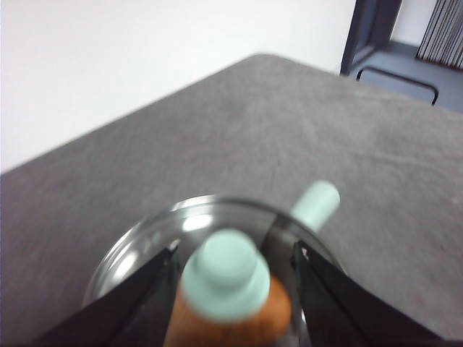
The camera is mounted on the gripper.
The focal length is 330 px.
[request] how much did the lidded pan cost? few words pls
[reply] Can't tell from the photo.
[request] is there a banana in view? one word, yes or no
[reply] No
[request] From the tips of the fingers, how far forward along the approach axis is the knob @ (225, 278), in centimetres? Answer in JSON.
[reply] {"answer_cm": 2.1}
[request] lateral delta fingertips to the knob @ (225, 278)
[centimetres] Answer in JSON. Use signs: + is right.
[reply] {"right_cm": -0.6}
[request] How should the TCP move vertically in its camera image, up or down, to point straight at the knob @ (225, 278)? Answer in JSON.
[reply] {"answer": "down"}
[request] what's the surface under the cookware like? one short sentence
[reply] It's a dark grey-brown tabletop with blurry light reflections on it.
